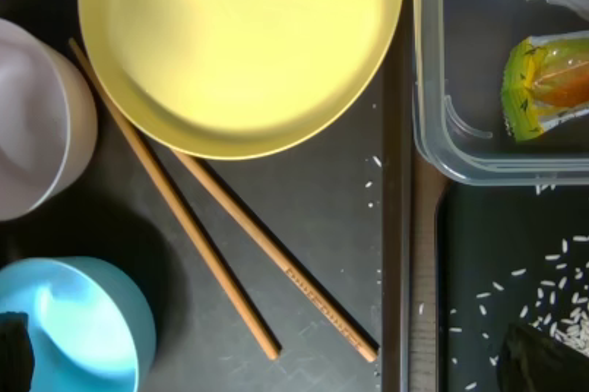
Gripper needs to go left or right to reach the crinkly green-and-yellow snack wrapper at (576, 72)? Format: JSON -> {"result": "right"}
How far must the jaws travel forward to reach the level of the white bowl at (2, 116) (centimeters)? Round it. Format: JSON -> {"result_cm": 25}
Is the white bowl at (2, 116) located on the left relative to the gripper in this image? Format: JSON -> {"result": true}
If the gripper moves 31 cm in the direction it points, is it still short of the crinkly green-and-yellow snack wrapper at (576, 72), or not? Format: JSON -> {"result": false}
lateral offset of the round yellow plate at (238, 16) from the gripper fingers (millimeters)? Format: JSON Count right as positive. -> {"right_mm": -13}
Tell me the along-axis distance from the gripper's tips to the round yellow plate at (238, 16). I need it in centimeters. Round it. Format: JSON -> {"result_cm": 22}
